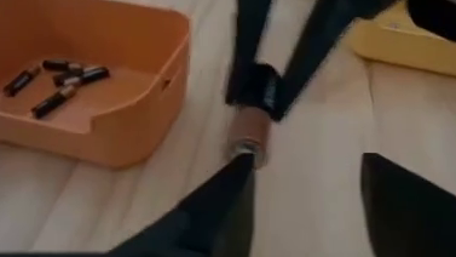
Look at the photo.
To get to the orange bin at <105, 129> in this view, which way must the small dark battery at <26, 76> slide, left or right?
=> right
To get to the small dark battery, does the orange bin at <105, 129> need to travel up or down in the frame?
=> up
